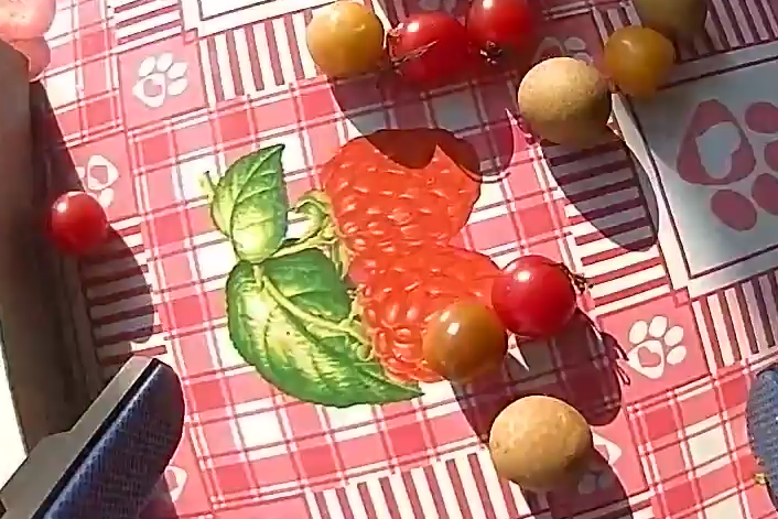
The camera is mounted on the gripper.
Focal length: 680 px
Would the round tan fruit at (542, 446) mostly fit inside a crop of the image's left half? No
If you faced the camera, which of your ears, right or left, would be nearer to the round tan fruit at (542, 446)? Left
